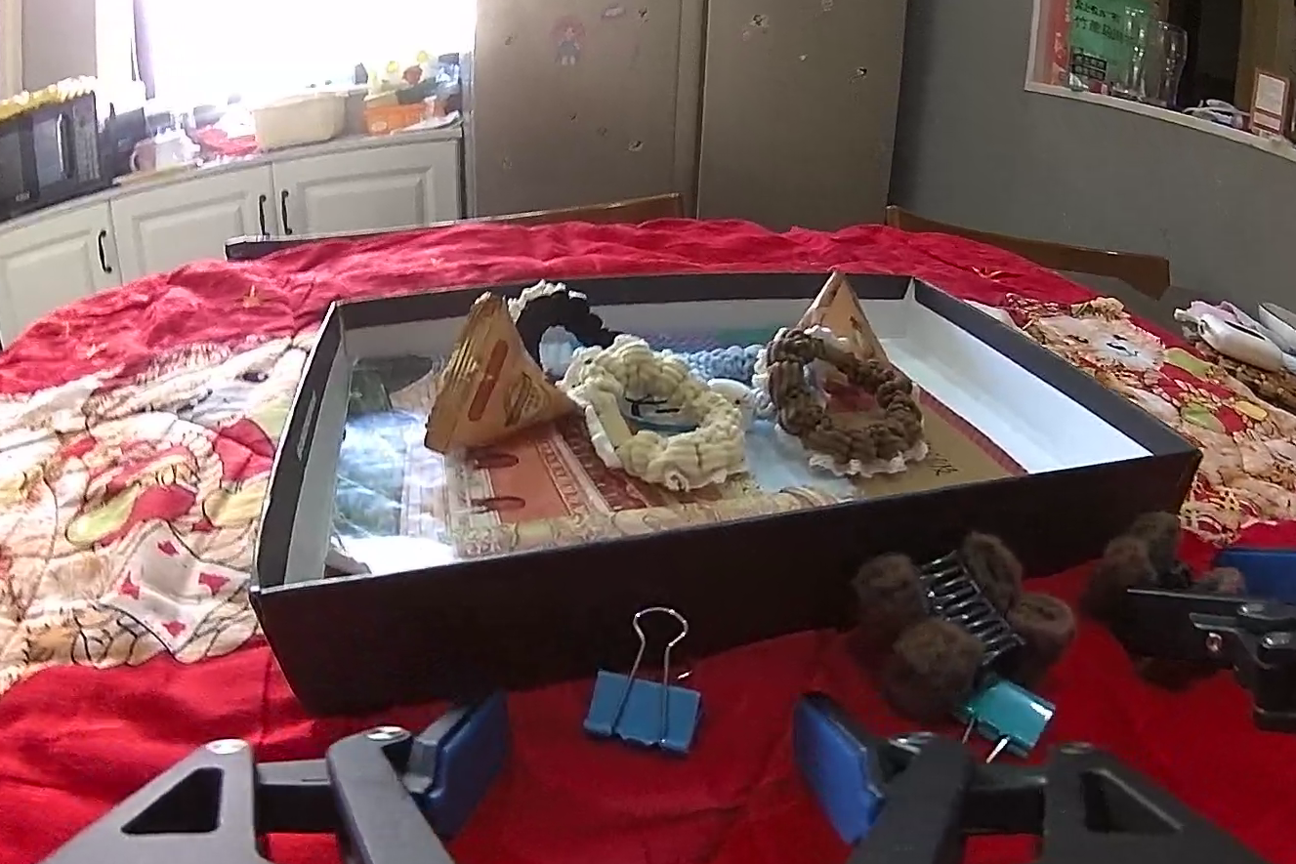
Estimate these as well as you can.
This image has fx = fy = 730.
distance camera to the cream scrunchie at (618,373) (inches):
10.2
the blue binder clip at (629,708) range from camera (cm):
16.9
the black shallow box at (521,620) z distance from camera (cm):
16.6
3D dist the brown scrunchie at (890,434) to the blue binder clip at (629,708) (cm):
15.0
